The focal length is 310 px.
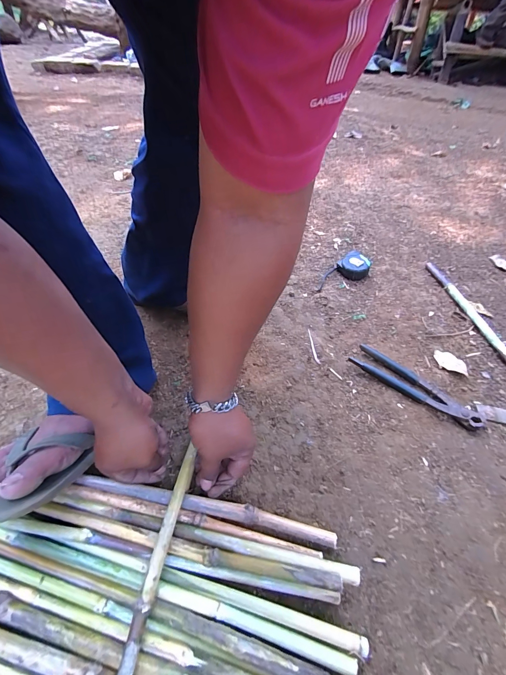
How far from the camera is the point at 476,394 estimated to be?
0.525m

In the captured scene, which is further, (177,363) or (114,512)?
(177,363)

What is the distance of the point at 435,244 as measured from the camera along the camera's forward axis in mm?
868

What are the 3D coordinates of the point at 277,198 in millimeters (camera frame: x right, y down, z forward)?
(18, -103, 225)

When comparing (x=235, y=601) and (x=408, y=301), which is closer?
(x=235, y=601)

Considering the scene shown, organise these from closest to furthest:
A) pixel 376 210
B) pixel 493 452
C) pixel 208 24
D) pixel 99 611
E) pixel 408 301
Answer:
pixel 208 24 < pixel 99 611 < pixel 493 452 < pixel 408 301 < pixel 376 210

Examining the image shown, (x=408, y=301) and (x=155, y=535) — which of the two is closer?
(x=155, y=535)

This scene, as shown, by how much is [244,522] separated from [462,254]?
2.870 ft

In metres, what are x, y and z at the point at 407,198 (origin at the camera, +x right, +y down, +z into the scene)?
(0.576, -0.520, 1.139)

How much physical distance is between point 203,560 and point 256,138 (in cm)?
39.5

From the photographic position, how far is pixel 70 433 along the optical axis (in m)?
0.373

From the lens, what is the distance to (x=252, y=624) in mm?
303

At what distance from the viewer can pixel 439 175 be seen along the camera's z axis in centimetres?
129.7

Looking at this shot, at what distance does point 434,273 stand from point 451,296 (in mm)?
86

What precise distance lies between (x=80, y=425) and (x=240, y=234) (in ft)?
1.033

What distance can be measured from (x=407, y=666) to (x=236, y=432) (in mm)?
284

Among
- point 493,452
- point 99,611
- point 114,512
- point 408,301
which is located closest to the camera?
point 99,611

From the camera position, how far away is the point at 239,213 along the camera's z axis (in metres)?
0.243

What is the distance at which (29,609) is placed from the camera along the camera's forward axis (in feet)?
1.018

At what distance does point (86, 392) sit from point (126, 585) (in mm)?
212

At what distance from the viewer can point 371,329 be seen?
2.097ft

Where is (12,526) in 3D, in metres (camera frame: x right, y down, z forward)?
(-0.276, 0.217, 0.351)

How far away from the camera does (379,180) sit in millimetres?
1253
